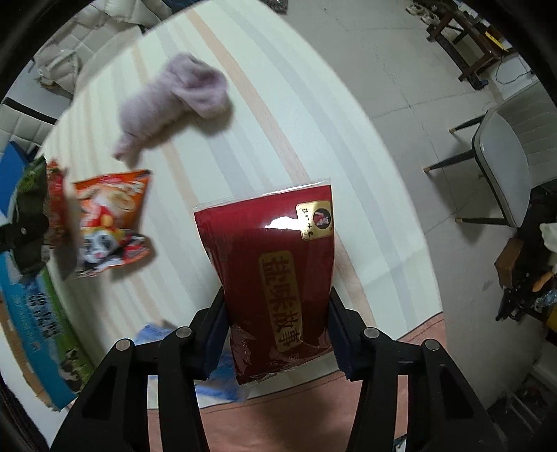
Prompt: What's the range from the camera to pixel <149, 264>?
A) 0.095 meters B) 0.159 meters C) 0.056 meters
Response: B) 0.159 meters

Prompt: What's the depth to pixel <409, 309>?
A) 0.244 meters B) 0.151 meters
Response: B) 0.151 meters

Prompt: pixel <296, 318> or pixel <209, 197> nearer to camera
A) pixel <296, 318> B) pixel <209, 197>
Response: A) pixel <296, 318>

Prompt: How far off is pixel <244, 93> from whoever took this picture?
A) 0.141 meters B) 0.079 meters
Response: A) 0.141 meters

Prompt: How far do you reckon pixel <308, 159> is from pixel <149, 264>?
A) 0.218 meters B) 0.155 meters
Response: B) 0.155 meters

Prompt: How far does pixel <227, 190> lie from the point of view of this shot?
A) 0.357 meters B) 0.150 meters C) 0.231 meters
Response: B) 0.150 meters

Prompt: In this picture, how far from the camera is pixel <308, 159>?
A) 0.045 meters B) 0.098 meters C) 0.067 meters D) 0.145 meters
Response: D) 0.145 meters

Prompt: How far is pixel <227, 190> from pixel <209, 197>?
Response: 0.015 meters.

